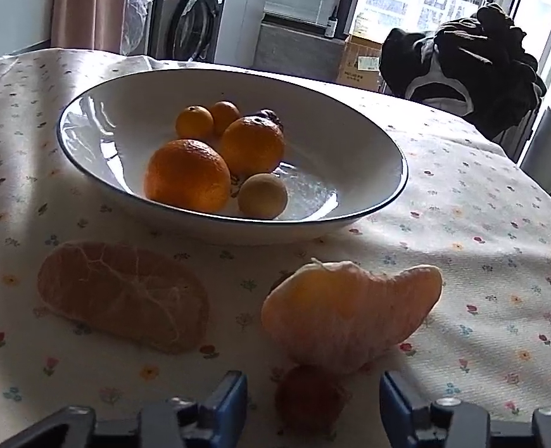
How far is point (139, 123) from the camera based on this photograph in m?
0.304

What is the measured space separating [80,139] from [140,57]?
0.268 m

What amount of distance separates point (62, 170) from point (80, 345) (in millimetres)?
130

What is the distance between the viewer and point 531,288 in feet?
0.849

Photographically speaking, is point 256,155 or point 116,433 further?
point 256,155

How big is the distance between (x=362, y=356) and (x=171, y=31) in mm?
1740

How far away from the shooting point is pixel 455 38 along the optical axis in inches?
43.35

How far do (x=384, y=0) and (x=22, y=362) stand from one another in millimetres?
2866

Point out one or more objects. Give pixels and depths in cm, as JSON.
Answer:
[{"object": "small red fruit", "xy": [310, 405], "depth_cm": 15.2}, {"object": "white bowl", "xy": [94, 113], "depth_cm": 27.6}, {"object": "black garment", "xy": [467, 62], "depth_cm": 107.5}]

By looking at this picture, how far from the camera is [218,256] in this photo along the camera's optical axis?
0.231 m

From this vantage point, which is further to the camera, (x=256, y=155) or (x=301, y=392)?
(x=256, y=155)

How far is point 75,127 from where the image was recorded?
0.251m

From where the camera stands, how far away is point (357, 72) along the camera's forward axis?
2.377m

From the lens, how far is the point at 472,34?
1.103m

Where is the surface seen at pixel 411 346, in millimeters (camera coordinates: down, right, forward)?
(56, 62, 204)

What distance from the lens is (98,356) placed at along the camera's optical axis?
6.62 inches

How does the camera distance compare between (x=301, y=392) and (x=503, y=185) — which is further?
(x=503, y=185)

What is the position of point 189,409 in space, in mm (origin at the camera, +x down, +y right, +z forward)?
(41, -20, 98)
